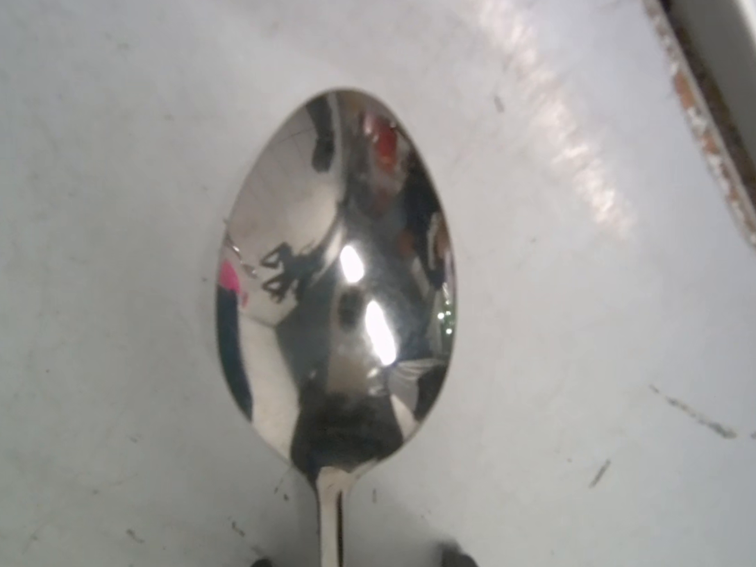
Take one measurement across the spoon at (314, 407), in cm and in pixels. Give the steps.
Real size ≈ 3.5 cm
Opposite edges: (236, 407), (433, 407)
Apparent size = 433 − 236 = 197 px
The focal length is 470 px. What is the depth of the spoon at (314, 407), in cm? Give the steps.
Distance = focal length × real size ÷ apparent size = 470 × 3.5 ÷ 197 = 8.4 cm
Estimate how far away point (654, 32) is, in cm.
7.0
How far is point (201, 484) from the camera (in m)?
0.091
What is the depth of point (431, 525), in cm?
9.3
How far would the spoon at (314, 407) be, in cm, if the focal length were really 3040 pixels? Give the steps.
Distance = focal length × real size ÷ apparent size = 3040 × 3.5 ÷ 197 = 54.0 cm
